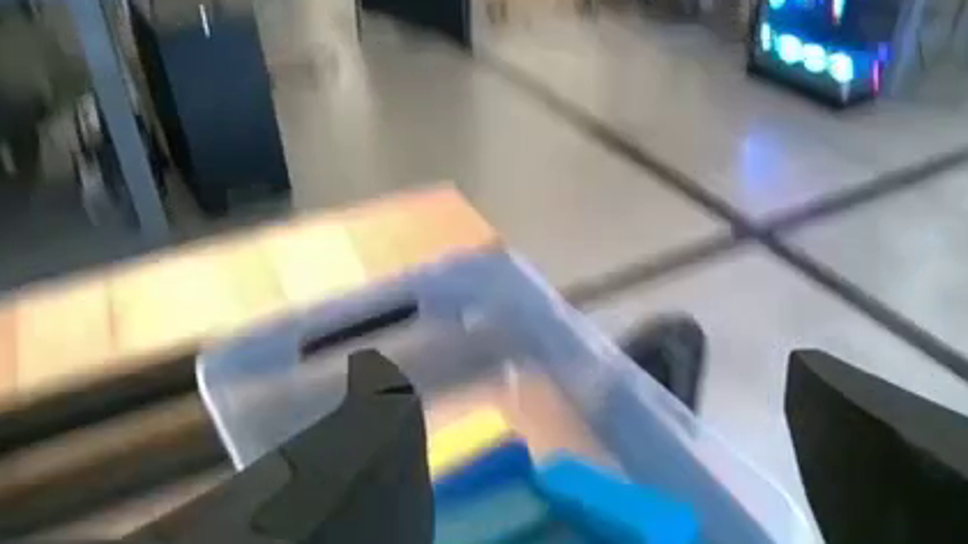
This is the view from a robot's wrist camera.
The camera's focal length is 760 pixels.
The blue block seen at (630,517) is located 166 millimetres from the end effector's fingertips.
The yellow block seen at (466,436) sits 215 millimetres from the gripper's fingertips.
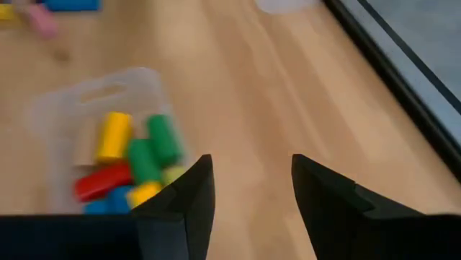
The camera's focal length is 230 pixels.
The green block seen at (146,172) is located 189 millimetres from the end effector's fingertips.
The red block seen at (94,186) sits 224 millimetres from the gripper's fingertips.
